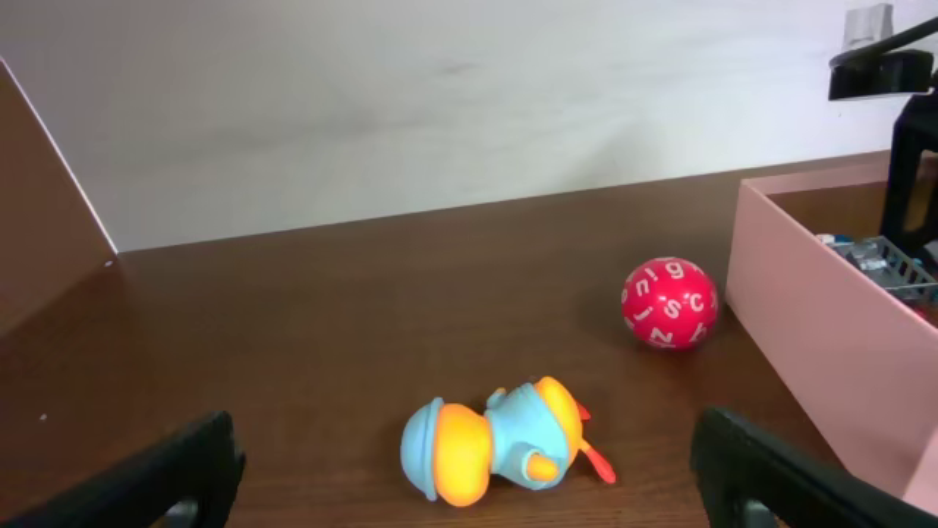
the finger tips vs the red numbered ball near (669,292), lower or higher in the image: lower
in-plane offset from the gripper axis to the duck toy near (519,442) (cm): right 2.6 and down 12.0
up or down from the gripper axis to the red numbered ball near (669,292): down
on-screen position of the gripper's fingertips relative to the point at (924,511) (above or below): above
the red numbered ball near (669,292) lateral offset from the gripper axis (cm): right 13.3
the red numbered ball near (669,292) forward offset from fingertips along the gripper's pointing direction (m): 0.208
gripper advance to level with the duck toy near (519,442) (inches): 4.4
